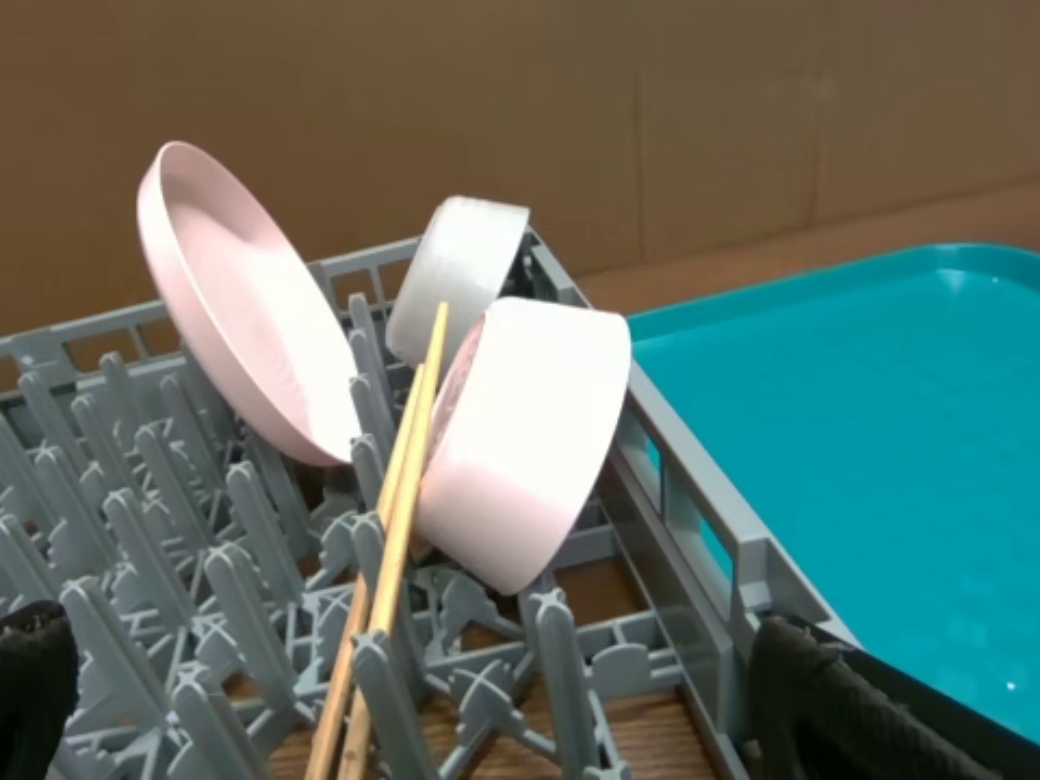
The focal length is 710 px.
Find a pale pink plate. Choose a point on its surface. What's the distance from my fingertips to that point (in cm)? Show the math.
Where the fingertips would meet: pixel (410, 640), depth ≈ 9.5 cm
Pale pink plate: pixel (256, 323), depth ≈ 38.6 cm
Ahead = object depth − fingertip depth = 38.6 − 9.5 = 29.1 cm
Right of the fingertips ≈ -8.7 cm
Down from the fingertips ≈ -7.1 cm
Straight-line distance = √(ahead² + right² + down²) = √(29.1² + (-8.7)² + (-7.1)²) = 31.2 cm
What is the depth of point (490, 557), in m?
0.233
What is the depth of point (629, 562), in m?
0.295
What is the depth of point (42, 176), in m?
0.553
